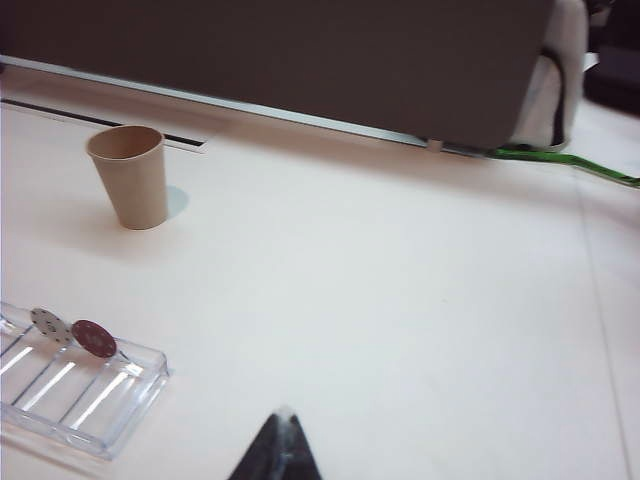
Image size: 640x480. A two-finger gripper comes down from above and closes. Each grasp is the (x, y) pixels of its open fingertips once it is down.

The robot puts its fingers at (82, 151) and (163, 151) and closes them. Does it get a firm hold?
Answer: No

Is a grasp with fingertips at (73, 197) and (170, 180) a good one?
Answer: No

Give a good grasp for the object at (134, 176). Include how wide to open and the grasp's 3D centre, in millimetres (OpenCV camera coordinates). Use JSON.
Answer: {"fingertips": [[84, 171], [174, 158]], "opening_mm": 90, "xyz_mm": [-206, -78, 485]}

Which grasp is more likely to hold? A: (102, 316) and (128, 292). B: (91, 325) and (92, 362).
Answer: B

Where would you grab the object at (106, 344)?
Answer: [[46, 345], [78, 318]]

